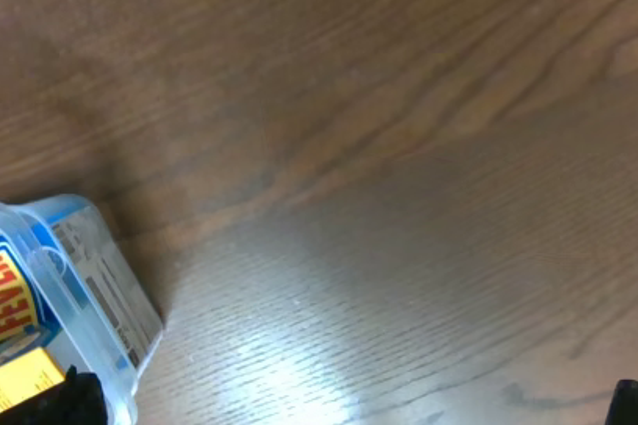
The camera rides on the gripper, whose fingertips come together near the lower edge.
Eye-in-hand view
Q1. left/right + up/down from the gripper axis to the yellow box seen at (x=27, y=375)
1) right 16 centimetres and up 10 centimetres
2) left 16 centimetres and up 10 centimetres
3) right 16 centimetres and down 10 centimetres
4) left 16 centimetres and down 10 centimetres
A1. 4

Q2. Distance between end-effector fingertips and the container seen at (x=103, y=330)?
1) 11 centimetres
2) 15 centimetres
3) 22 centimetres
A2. 3

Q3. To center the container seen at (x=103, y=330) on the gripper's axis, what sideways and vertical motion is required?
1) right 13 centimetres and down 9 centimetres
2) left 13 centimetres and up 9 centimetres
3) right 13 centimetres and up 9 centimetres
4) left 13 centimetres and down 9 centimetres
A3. 4

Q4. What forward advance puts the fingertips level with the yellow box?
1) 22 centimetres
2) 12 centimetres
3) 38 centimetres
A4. 2

